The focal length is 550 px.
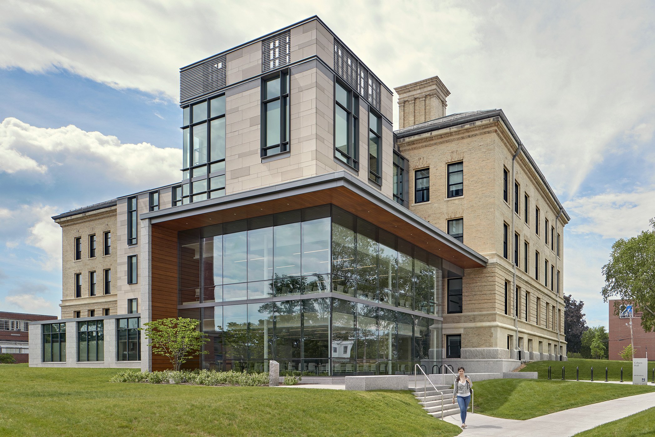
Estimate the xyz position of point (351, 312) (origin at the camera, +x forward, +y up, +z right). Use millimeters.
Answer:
(23984, -4096, 1024)

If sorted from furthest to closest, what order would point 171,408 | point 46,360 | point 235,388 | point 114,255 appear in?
point 114,255 → point 46,360 → point 235,388 → point 171,408

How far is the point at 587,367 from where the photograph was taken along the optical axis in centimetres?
4025

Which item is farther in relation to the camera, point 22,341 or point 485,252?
point 22,341

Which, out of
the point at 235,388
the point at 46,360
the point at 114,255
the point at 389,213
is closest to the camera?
the point at 235,388

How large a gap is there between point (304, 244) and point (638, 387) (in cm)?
1962

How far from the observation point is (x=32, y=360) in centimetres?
4291

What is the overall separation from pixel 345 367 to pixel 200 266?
29.2 ft

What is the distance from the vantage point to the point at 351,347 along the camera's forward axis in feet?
77.4

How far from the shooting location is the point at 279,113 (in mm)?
27828

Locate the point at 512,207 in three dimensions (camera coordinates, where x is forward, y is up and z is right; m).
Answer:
(40.06, 0.79, 13.38)

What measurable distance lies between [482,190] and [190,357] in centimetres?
2131

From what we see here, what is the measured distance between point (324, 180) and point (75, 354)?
93.8 ft

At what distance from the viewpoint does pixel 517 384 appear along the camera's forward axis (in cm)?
2711

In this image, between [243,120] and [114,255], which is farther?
[114,255]

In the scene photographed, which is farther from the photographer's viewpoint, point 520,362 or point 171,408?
point 520,362

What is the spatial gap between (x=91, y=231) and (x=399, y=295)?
3770 centimetres

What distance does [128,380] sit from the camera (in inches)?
928

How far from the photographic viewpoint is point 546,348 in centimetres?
5000

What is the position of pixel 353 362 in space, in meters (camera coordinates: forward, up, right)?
(23.50, -6.11, 1.10)

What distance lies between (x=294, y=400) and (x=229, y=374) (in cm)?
714

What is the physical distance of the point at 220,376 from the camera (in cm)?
2164

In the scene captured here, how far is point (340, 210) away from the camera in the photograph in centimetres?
2377
